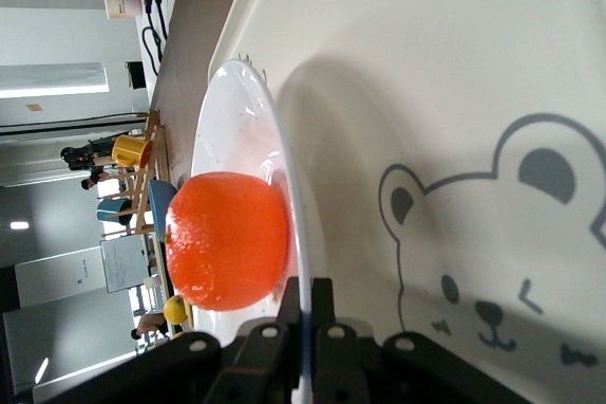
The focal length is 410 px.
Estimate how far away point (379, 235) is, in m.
0.191
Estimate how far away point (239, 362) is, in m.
0.103
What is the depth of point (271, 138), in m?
0.218
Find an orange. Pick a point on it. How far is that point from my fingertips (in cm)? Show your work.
Where the fingertips would meet: pixel (313, 302), depth ≈ 16.4 cm
Orange: pixel (226, 218), depth ≈ 19.3 cm
Ahead = object depth - fingertip depth = 19.3 - 16.4 = 2.9 cm
Right of the fingertips ≈ -4.3 cm
Down from the fingertips ≈ -2.9 cm
Straight-line distance = √(ahead² + right² + down²) = √(2.9² + (-4.3)² + (-2.9)²) = 5.9 cm
